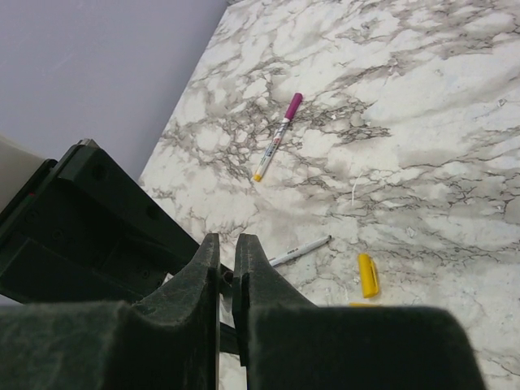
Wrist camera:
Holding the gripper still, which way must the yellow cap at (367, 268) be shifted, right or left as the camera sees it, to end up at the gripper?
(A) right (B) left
(B) left

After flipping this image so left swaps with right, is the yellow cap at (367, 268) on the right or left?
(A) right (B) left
(B) left

